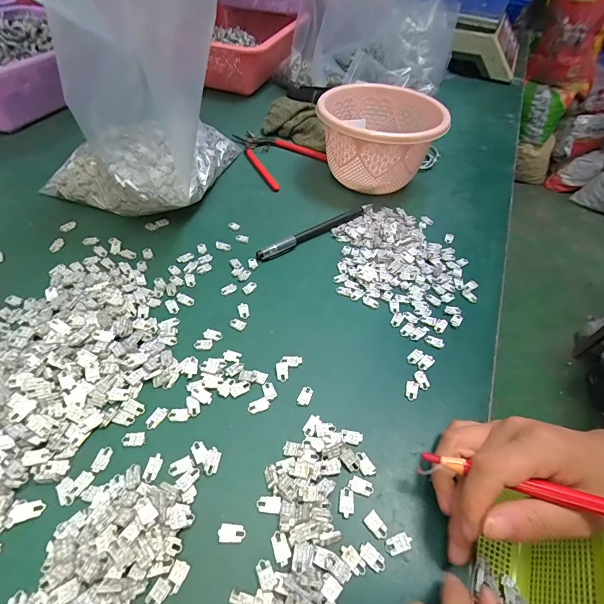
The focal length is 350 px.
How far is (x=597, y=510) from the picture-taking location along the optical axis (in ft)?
0.545

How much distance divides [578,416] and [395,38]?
3.837ft

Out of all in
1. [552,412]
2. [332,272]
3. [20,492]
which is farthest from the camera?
[552,412]

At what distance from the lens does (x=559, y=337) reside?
1317 millimetres

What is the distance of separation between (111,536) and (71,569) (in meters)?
0.022

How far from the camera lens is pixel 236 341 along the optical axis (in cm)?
28.5

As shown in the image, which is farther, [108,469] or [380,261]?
[380,261]

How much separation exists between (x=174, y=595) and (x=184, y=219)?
0.329 metres

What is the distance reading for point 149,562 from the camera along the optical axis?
0.183 meters

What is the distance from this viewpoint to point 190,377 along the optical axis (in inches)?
10.25

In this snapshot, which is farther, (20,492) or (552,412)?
(552,412)

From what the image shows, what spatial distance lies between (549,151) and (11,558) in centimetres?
257.6

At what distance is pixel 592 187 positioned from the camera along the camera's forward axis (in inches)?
75.22

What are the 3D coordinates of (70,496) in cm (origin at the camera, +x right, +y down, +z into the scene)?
(-13.7, 11.4, 20.6)

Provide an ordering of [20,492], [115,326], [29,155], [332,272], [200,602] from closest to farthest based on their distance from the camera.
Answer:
[200,602]
[20,492]
[115,326]
[332,272]
[29,155]

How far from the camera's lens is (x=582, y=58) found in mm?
1662

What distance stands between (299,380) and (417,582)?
0.443 feet

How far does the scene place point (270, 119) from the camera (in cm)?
52.9

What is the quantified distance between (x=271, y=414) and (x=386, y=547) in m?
0.104

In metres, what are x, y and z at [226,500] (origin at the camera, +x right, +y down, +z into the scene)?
(-0.045, 0.120, 0.210)

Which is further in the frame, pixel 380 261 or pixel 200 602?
pixel 380 261

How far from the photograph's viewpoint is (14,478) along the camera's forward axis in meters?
0.205

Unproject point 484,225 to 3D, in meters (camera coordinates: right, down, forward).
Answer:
(0.216, -0.091, 0.414)
